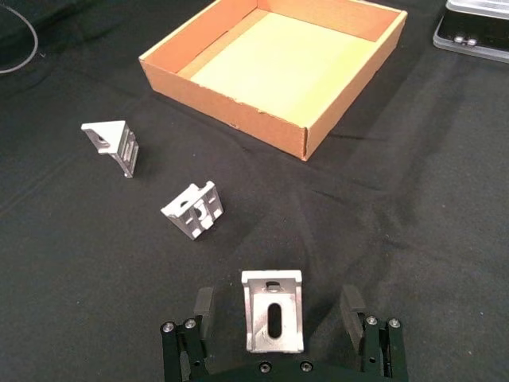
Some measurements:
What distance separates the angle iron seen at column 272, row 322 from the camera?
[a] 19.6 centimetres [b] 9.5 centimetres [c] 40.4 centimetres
a
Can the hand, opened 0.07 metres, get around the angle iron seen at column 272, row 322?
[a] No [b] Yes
b
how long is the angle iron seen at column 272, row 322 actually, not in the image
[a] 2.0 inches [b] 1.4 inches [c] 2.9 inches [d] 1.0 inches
a
